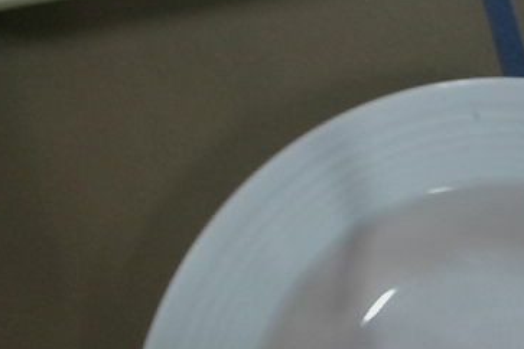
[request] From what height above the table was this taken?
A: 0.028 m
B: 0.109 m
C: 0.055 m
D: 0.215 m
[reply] D
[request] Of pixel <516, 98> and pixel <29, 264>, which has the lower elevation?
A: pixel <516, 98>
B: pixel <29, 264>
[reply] B
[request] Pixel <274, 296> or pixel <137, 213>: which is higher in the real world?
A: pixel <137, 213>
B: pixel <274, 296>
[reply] B
